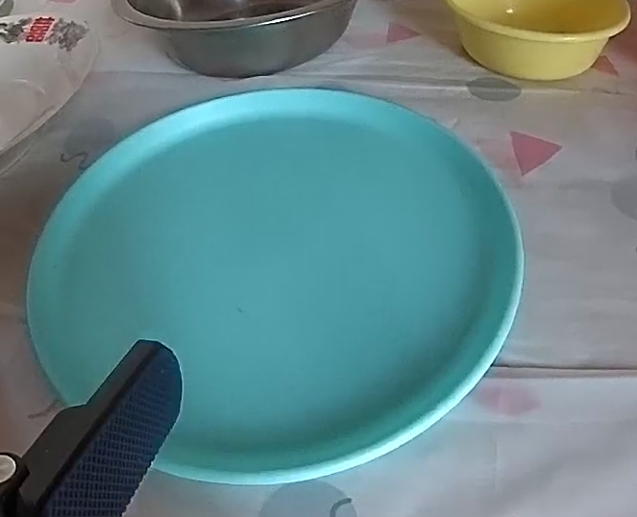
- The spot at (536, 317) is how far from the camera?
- Depth: 20.7 centimeters.
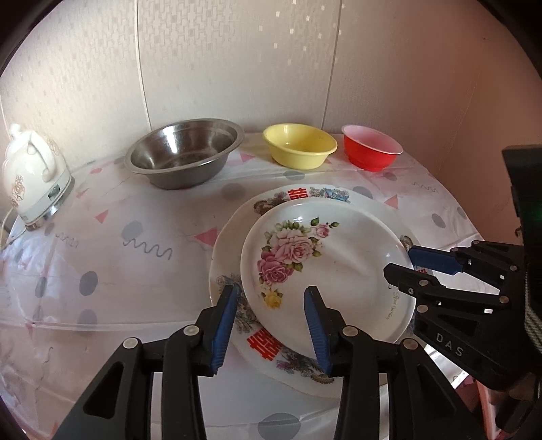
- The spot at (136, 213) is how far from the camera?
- Depth: 22.4 centimeters.
